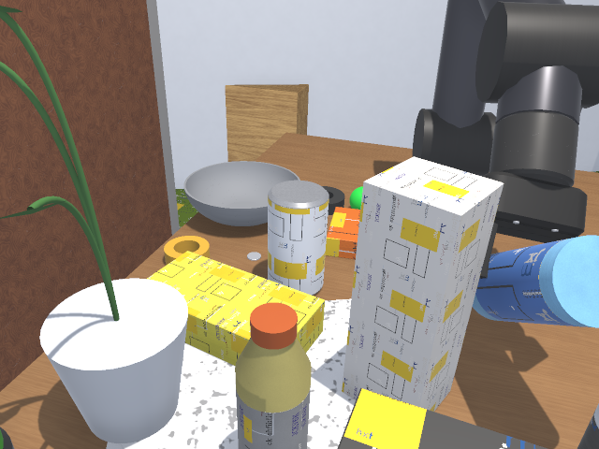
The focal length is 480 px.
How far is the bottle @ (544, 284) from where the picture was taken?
12.7 inches
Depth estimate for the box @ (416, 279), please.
13.1 inches
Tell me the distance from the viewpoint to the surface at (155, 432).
15.3 inches
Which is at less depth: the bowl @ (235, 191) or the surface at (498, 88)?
The surface at (498, 88)
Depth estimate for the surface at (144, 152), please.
44.9 inches
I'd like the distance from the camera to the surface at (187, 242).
24.5 inches
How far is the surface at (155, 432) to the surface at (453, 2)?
22.9 inches
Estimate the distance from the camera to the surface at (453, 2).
23.7 inches
